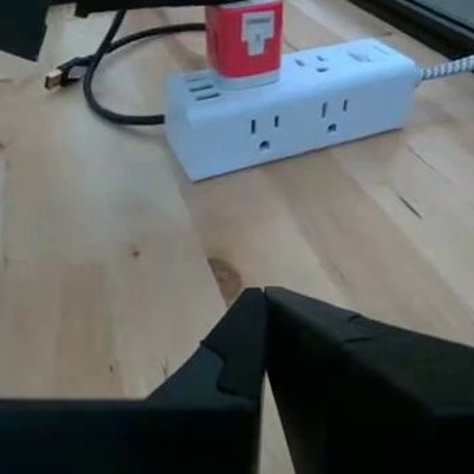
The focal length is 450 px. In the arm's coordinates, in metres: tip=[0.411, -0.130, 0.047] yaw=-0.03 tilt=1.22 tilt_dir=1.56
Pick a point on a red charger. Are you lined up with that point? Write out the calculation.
Red charger: at (243, 39)
Going straight down, the gripper lands at: (260, 410)
Error right in the image ≈ 0.002 m
Error up in the image ≈ 0.139 m
Image right, in the arm's axes = (cos(yaw), sin(yaw)) = (cos(-0.03), sin(-0.03)) = (1.000, -0.030)
Image up, in the arm's axes = (-sin(yaw), cos(yaw)) = (0.030, 1.000)
Move = error right · image right + error up · image up = 0.002 · (1.000, -0.030) + 0.139 · (0.030, 1.000) = (0.006, 0.139) m
Target = tip + move = (0.411, -0.130) + (0.006, 0.139) = (0.417, 0.009) m
Distance to move = √(0.006² + 0.139²) = 0.139 m
Lined up (within 0.02 m)? 0.139 ≥ 0.02, so no
